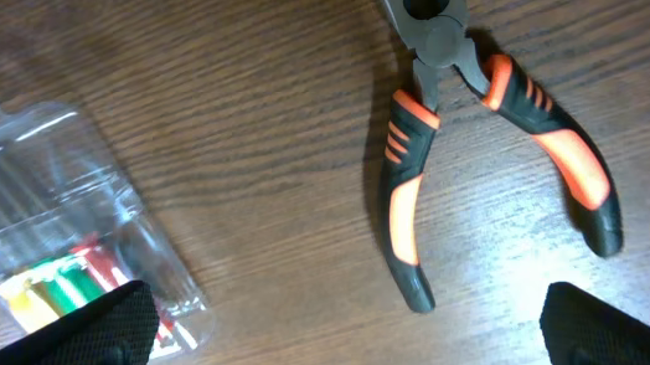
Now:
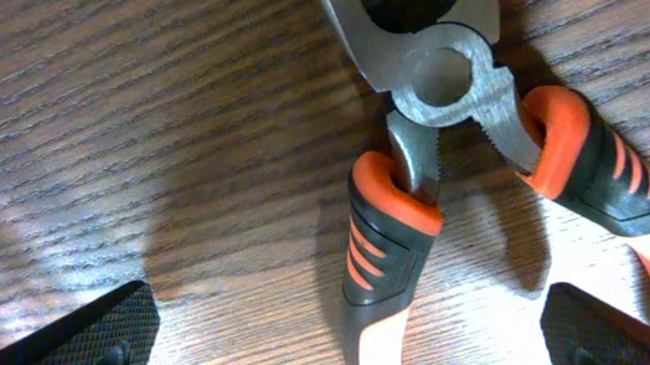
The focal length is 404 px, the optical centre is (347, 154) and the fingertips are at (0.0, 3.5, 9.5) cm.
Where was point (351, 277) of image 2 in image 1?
[388, 158]
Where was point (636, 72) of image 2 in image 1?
[545, 52]
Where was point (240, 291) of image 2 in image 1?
[315, 183]
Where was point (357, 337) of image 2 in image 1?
[389, 196]
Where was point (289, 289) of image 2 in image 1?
[345, 183]
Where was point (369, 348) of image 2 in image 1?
[395, 204]
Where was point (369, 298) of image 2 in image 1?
[398, 169]
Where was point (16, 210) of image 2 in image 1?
[196, 119]
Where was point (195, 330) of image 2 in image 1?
[282, 212]
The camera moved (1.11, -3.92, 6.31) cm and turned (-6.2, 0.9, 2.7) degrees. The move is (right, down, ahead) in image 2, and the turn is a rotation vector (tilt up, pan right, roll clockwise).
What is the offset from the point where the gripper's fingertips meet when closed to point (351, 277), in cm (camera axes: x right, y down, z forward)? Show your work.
Same point in image 1: (388, 158)
Lens distortion: small
Corrected for the turn = (388, 158) rotated by (6.2, -0.9, -2.7) degrees = (381, 112)
Shift in y = 112 - 277 = -165 px
Pixels from centre = 112 - 154 = -42 px
Depth = (focal length · move down - pixels from centre · move ahead) / shift = (404 · (-3.92) - (-42) · 6.31) / (-165) = (-1583.68 - (-265.02)) / (-165) = -1318.66 / (-165) = 8.0 cm
Right of the camera = (x - centre x) · depth / focal length = (351 - 347) · 8.0 / 404 = 0.1 cm
Down from the camera = (y - centre y) · depth / focal length = (277 - 154) · 8.0 / 404 = 2.4 cm
From the fingertips = (right, down, depth) - fingertips = (0.1, 2.4, 8.0) - (0.0, 3.5, 9.5) = (0.1, -1.1, -1.5) cm
Would the fingertips close on that exact spot? maybe
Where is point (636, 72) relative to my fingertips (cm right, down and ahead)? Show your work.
Same point in image 1: (545, 52)
Lens distortion: small
Corrected for the turn = (545, 52) rotated by (6.2, -0.9, -2.7) degrees = (538, -4)
Shift in x = 538 - 636 = -98 px
Pixels from centre = 538 - 347 = 191 px
Depth = (focal length · move right - pixels from centre · move ahead) / shift = (404 · 1.11 - 191 · 6.31) / (-98) = (448.44 - 1205.21) / (-98) = -756.77 / (-98) = 7.7 cm
Right of the camera = (x - centre x) · depth / focal length = (636 - 347) · 7.7 / 404 = 5.5 cm
Down from the camera = (y - centre y) · depth / focal length = (72 - 154) · 7.7 / 404 = -1.6 cm
From the fingertips = (right, down, depth) - fingertips = (5.5, -1.6, 7.7) - (0.0, 3.5, 9.5) = (5.5, -5.1, -1.8) cm
Would the fingertips close on that exact spot? no
